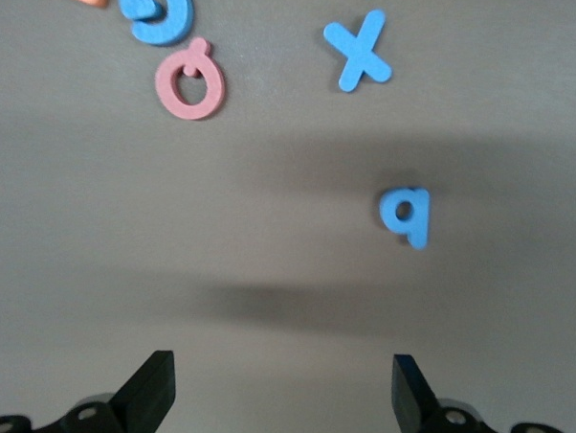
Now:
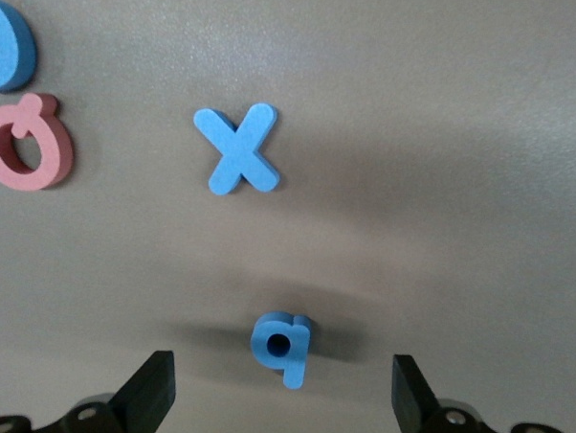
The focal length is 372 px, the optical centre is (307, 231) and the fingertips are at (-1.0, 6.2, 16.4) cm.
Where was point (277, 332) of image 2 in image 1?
[403, 199]
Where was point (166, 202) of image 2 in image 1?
[302, 109]
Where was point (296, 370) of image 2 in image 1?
[420, 232]
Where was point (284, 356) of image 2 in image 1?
[409, 221]
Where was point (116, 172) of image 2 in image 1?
[261, 92]
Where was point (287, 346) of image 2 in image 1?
[411, 211]
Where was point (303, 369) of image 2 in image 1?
[426, 230]
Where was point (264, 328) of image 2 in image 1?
[392, 197]
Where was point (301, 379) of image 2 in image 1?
[425, 240]
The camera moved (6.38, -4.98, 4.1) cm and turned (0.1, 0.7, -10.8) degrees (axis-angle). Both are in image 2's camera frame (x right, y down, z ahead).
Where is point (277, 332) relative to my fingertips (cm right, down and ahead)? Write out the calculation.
Same point in image 1: (403, 199)
Lens distortion: small
With the camera's turn undone = (403, 199) rotated by (-0.1, -0.7, 10.8) degrees = (402, 218)
Parallax in x = 402 − 277 = 125 px
Pixels from centre = 402 − 307 = 95 px
Depth = (focal length × move right − pixels from centre × move ahead) ÷ parallax = (372 × 6.38 − 95 × 4.1) ÷ 125 = (2373.36 − 389.5) ÷ 125 = 1983.86 ÷ 125 = 15.9 cm
Right of the camera = (x − centre x) × depth ÷ focal length = (277 − 307) × 15.9 ÷ 372 = -1.3 cm
Down from the camera = (y − centre y) × depth ÷ focal length = (332 − 231) × 15.9 ÷ 372 = 4.3 cm
Offset = (right, down, depth) − fingertips = (-1.3, 4.3, 15.9) − (-1.0, 6.2, 16.4) = (-0.3, -1.9, -0.5) cm
Is that point where the fingertips would close? no
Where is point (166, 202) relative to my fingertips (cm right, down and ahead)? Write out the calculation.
Same point in image 1: (302, 109)
Lens distortion: small
With the camera's turn undone = (302, 109) rotated by (-0.1, -0.7, 10.8) degrees = (320, 111)
Parallax in x = 320 − 166 = 154 px
Pixels from centre = 320 − 307 = 13 px
Depth = (focal length × move right − pixels from centre × move ahead) ÷ parallax = (372 × 6.38 − 13 × 4.1) ÷ 154 = (2373.36 − 53.3) ÷ 154 = 2320.06 ÷ 154 = 15.1 cm
Right of the camera = (x − centre x) × depth ÷ focal length = (166 − 307) × 15.1 ÷ 372 = -5.7 cm
Down from the camera = (y − centre y) × depth ÷ focal length = (202 − 231) × 15.1 ÷ 372 = -1.2 cm
Offset = (right, down, depth) − fingertips = (-5.7, -1.2, 15.1) − (-1.0, 6.2, 16.4) = (-4.7, -7.4, -1.3) cm
Is that point where the fingertips would close? no
